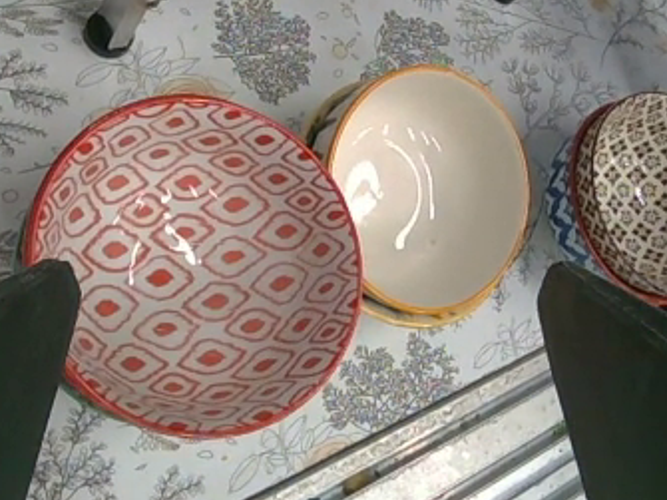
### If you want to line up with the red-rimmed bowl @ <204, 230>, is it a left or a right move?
left

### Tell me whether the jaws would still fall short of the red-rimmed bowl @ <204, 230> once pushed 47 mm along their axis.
Yep

